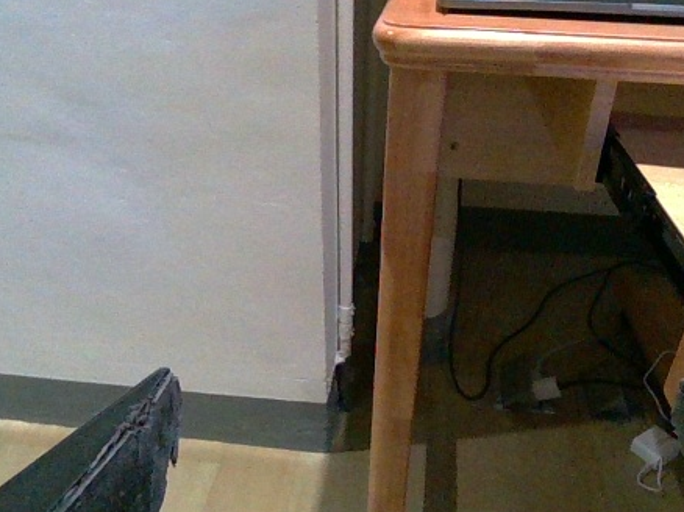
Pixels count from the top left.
distance camera to the wooden leg at x=414, y=92: 41.0 centimeters.
